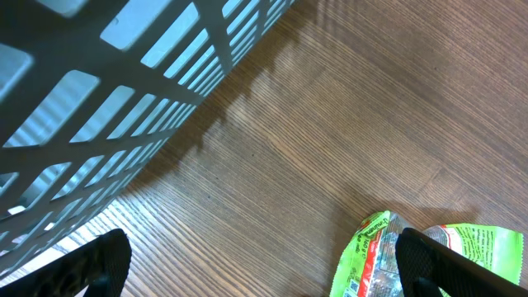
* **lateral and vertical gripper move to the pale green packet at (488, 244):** 225 millimetres right; 131 millimetres down.
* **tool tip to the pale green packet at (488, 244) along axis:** 126 millimetres.
